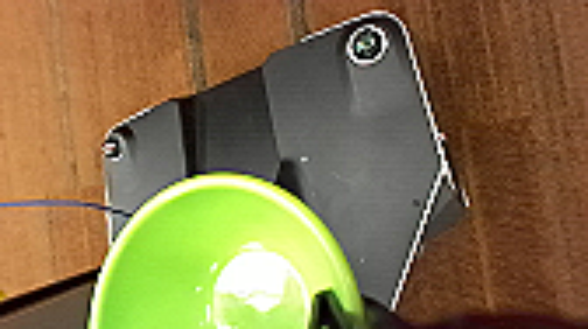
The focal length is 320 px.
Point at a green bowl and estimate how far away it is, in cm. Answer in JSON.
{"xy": [222, 264], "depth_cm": 17.1}
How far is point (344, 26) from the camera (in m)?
0.459
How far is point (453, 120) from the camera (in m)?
0.649
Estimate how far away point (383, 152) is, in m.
0.436
